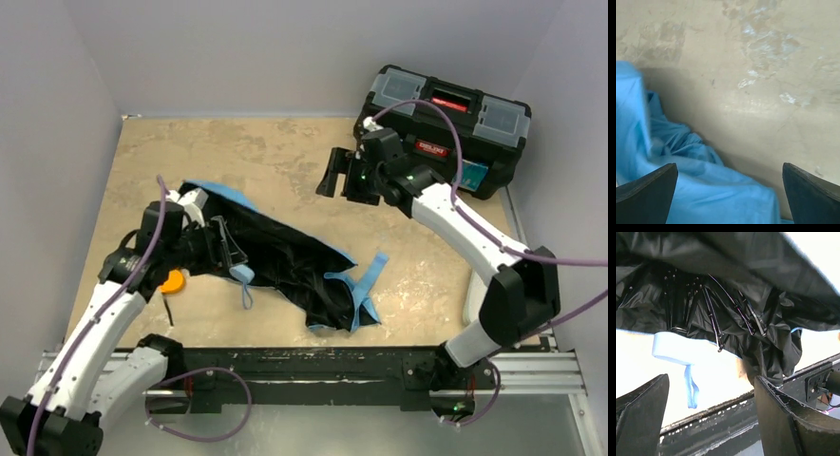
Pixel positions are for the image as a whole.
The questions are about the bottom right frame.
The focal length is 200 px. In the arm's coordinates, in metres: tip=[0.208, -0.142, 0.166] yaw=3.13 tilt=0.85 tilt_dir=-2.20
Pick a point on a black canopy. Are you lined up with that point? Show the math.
Black canopy: at (661, 283)
Going straight down, the gripper lands at: (650, 344)
Gap right in the image ≈ 0.014 m
Gap up in the image ≈ 0.083 m
Image right, in the arm's axes = (cos(yaw), sin(yaw)) = (cos(3.13), sin(3.13)) = (-1.000, 0.012)
Image up, in the arm's axes = (-sin(yaw), cos(yaw)) = (-0.012, -1.000)
Move = gap right × image right + gap up × image up = 0.014 × (-1.000, 0.012) + 0.083 × (-0.012, -1.000) = (-0.015, -0.083) m
Goal = tip + move = (0.208, -0.142) + (-0.015, -0.083) = (0.193, -0.225) m
Distance to move = √((-0.015)² + (-0.083)²) = 0.084 m
Lined up (within 0.02 m)? 0.084 ≥ 0.02, so no
